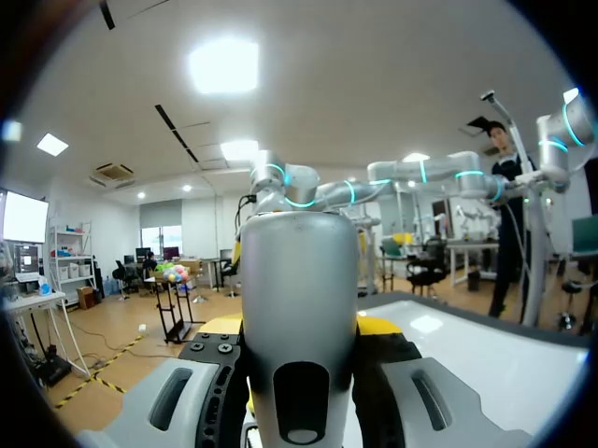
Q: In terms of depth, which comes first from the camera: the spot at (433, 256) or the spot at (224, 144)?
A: Pretty sure it's the spot at (433, 256).
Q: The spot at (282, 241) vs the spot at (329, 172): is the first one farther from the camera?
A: no
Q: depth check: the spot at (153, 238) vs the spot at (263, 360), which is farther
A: Farther: the spot at (153, 238)
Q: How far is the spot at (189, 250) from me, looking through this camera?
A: That's 4.22 m.
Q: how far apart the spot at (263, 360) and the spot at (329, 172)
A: Around 4.50 m, point to point.
